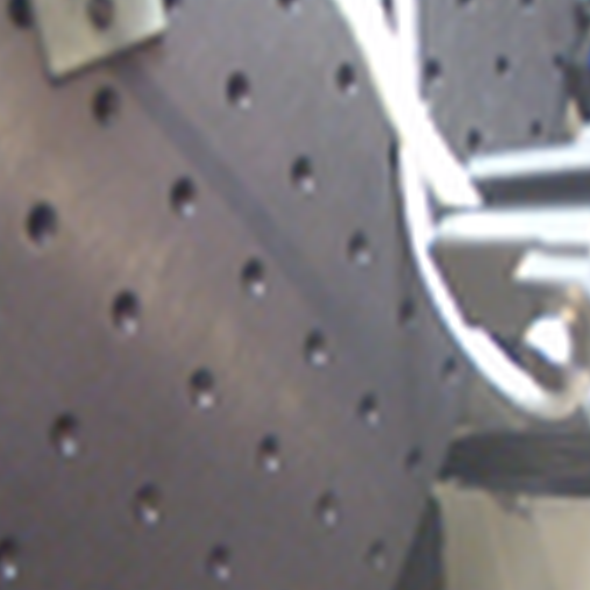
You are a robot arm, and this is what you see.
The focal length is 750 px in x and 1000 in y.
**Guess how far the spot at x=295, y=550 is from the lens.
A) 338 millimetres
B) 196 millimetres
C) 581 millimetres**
B)

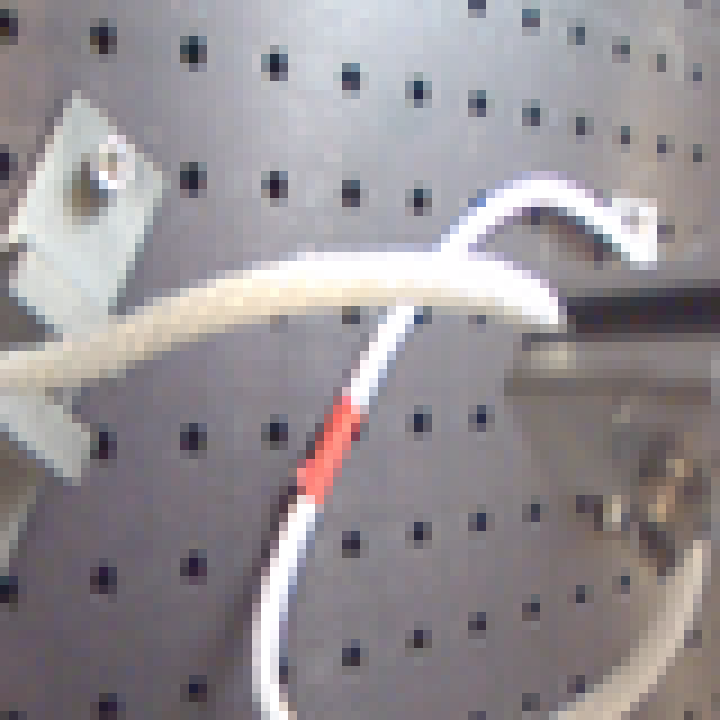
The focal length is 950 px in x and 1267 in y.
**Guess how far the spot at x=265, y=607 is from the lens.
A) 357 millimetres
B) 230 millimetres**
B)

